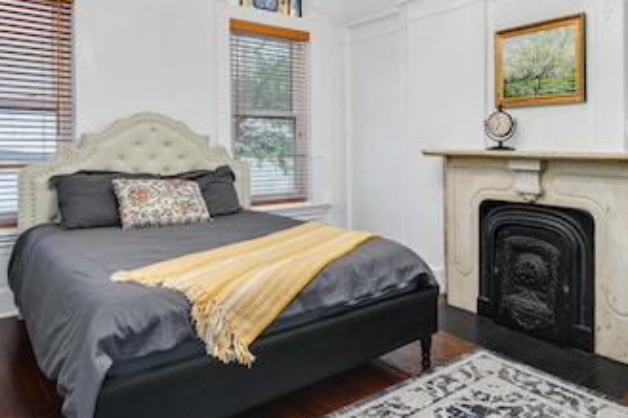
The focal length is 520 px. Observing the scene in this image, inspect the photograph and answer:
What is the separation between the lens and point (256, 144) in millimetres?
4917

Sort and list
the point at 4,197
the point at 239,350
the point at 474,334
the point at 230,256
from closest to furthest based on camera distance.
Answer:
the point at 239,350 < the point at 230,256 < the point at 474,334 < the point at 4,197

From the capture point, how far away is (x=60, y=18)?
3.90m

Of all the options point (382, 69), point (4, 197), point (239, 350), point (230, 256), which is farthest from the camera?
point (382, 69)

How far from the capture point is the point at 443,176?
12.6 ft

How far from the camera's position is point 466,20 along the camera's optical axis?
3.54m

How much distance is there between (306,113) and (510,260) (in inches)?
102

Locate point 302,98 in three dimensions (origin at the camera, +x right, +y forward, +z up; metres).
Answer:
(-0.08, 5.09, 1.11)

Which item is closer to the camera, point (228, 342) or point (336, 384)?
point (228, 342)

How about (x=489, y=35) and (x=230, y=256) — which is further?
(x=489, y=35)

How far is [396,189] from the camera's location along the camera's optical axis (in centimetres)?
459

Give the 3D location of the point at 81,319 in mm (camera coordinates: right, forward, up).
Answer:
(-806, 2054, -378)

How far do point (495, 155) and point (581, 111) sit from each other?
23.5 inches

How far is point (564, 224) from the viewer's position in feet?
9.71

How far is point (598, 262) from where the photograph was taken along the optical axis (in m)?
2.81

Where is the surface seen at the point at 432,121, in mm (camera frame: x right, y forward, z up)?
(969, 3996, 711)

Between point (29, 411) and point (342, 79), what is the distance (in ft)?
12.0

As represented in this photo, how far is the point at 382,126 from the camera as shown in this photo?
4681 mm

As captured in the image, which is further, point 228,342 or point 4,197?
point 4,197

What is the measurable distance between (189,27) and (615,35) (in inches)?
128

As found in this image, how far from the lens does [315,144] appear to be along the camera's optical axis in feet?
16.8

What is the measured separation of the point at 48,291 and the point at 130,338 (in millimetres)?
806

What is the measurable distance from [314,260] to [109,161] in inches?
89.0
